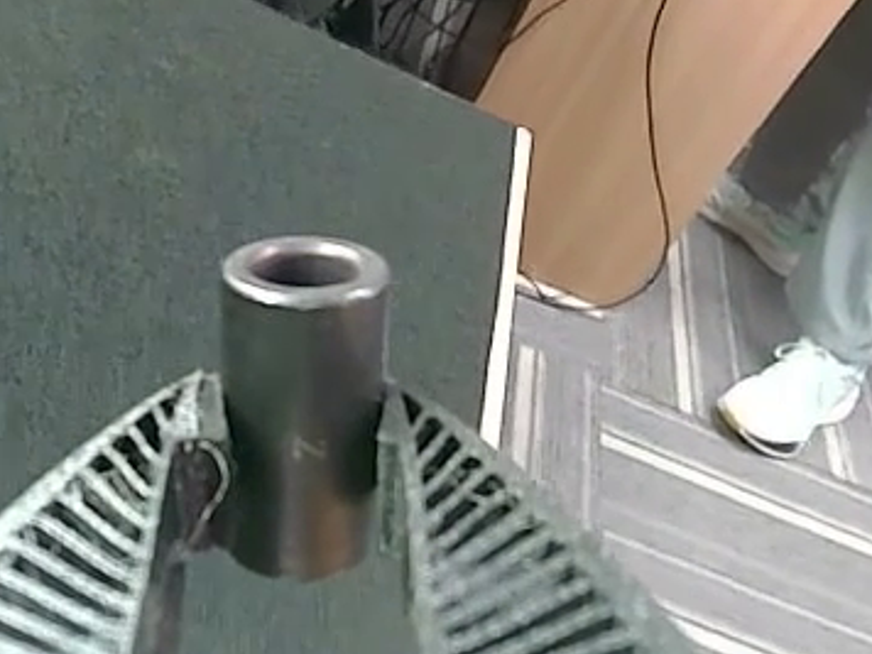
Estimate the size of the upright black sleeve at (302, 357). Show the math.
True span ≈ 4.0 cm
Opposite edges: (294, 576), (307, 236)
Span in pixels = √((307 − 294)² + (576 − 236)²) = 340 px
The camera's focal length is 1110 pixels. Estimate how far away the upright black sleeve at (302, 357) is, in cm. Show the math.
Depth = focal length × true span / span in pixels = 1110 × 4.0 / 340 = 13.1 cm
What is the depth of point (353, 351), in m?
0.123
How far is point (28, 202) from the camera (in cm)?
31.0
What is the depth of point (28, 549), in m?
0.100
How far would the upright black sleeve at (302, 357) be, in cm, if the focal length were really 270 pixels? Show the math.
Depth = focal length × true span / span in pixels = 270 × 4.0 / 340 = 3.2 cm
